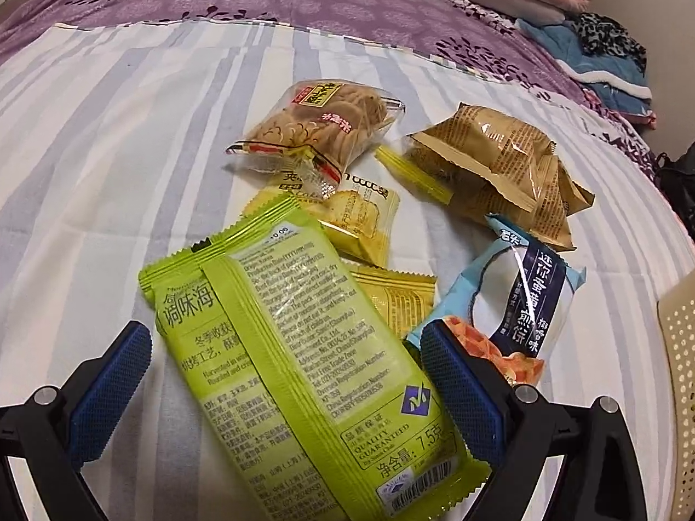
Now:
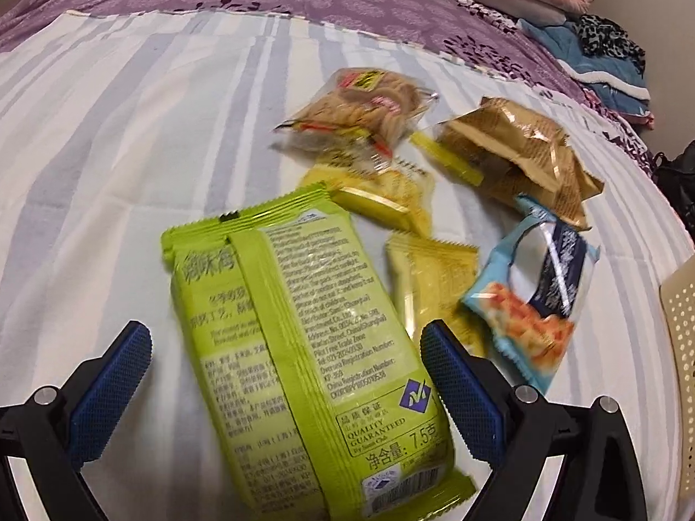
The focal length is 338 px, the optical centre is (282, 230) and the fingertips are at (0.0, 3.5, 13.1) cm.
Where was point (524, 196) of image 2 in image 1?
[495, 217]
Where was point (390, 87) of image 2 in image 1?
[346, 100]
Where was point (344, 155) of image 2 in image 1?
[294, 176]
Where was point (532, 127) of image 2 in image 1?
[507, 138]
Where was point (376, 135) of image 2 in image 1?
[325, 155]
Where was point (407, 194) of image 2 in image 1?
[361, 216]
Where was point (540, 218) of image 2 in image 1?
[511, 241]
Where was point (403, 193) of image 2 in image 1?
[357, 215]
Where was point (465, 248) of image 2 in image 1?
[421, 278]
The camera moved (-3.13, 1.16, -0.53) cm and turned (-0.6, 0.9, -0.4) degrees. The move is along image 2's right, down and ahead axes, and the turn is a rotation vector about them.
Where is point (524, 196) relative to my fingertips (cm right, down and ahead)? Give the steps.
Match in image 1: (495, 217)
Lens distortion: too large to triangulate
Depth ≈ 16.3 cm
Right of the camera ≈ 14.4 cm
Down from the camera ≈ -2.0 cm
Offset = (right, down, depth) - fingertips = (14.4, -2.0, 16.3) - (0.0, 3.5, 13.1) = (14.4, -5.5, 3.2) cm
If I closed now, would that point be between the fingertips? no
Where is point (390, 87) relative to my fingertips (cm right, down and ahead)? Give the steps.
Match in image 1: (346, 100)
Lens distortion: too large to triangulate
Depth ≈ 18.4 cm
Right of the camera ≈ 6.5 cm
Down from the camera ≈ -8.6 cm
Offset = (right, down, depth) - fingertips = (6.5, -8.6, 18.4) - (0.0, 3.5, 13.1) = (6.5, -12.1, 5.3) cm
If I closed now, would that point be between the fingertips? no
